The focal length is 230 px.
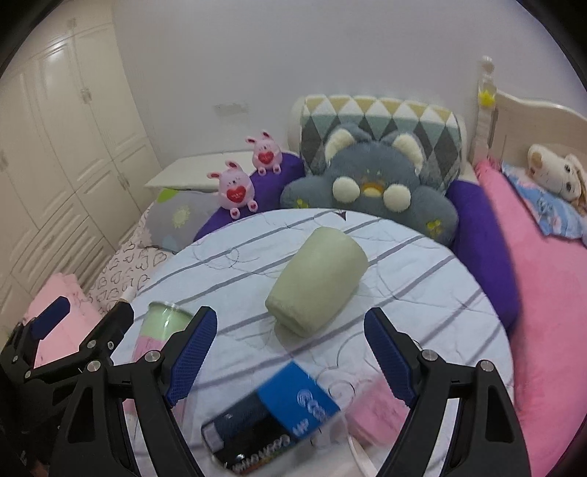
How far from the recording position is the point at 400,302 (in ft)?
0.783

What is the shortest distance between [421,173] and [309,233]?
0.571m

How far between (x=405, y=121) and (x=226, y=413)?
0.943 metres

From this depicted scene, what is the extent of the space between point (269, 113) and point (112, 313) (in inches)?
47.35

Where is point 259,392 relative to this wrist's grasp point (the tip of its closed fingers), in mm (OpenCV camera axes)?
(-25, 77, 27)

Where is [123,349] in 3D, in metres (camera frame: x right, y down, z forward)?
(-0.240, 0.142, 0.238)

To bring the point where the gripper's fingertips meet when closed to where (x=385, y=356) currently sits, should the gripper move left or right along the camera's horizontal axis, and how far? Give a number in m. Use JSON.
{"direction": "right", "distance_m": 0.040}

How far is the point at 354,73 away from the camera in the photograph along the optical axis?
2.374ft

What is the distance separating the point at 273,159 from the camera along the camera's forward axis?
77.4 cm

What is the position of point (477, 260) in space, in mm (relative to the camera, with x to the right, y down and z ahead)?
(466, 23, 416)

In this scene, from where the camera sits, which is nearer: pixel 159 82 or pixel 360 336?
pixel 360 336

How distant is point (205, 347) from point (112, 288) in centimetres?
123.2

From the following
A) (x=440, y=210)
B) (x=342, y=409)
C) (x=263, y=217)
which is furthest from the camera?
(x=440, y=210)

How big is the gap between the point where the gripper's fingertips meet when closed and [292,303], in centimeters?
7.5

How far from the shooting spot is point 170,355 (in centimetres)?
7.0

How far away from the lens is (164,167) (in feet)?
5.415

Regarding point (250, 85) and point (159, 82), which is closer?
point (250, 85)

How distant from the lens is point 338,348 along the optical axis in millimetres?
218

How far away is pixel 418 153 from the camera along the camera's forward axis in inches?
24.73

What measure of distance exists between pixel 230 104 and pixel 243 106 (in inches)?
3.52

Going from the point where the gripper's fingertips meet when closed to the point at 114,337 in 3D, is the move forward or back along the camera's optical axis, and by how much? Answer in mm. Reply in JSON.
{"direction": "back", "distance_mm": 33}

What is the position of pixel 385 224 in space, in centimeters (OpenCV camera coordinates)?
(15.1, -4.2, 33.2)

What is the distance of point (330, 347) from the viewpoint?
221mm

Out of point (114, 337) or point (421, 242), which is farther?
point (421, 242)

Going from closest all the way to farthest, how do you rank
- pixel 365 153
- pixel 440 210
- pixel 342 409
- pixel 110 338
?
pixel 110 338 → pixel 342 409 → pixel 440 210 → pixel 365 153

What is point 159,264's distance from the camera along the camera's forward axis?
97.2cm

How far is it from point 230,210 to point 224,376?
52.5cm
